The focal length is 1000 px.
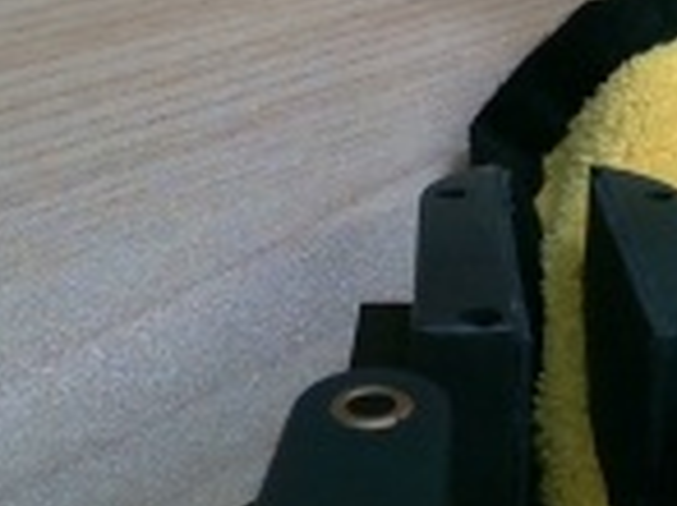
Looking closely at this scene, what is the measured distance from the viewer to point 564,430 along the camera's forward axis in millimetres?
91

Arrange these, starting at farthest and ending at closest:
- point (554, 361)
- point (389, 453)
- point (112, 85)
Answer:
1. point (112, 85)
2. point (554, 361)
3. point (389, 453)

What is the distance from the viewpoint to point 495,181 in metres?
0.097

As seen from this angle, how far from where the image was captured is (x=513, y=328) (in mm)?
75

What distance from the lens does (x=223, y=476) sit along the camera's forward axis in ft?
0.336

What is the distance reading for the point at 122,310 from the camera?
0.109 m

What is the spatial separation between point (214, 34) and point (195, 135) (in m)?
0.016

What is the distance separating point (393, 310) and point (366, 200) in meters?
0.034

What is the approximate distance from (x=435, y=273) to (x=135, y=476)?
0.127 feet

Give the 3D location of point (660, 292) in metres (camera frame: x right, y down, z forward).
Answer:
(0.025, 0.003, 0.077)

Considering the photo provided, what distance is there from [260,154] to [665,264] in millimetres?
56

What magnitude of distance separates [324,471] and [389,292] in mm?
52

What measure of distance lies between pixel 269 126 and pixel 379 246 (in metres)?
0.020

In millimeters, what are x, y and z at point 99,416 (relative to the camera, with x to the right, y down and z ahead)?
(-23, 16, 103)

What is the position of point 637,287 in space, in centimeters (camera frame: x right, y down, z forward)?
(2.4, 0.3, 7.8)

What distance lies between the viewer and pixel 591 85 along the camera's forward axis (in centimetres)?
11.5

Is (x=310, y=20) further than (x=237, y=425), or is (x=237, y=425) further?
(x=310, y=20)

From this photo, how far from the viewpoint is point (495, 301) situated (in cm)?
7.8

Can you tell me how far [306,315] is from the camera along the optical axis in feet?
0.368

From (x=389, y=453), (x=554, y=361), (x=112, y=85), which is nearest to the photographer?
(x=389, y=453)

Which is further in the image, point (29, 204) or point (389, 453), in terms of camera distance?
point (29, 204)

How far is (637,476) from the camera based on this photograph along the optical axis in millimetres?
77

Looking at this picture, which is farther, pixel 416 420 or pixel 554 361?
pixel 554 361
